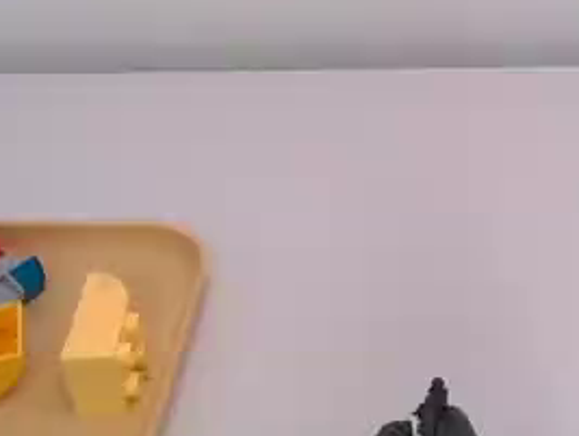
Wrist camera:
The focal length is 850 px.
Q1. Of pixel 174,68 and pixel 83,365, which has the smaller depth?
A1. pixel 83,365

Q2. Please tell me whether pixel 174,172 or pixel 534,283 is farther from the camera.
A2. pixel 174,172

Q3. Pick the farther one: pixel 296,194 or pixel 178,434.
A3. pixel 296,194

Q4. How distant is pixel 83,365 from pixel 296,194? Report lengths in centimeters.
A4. approx. 16.2 cm

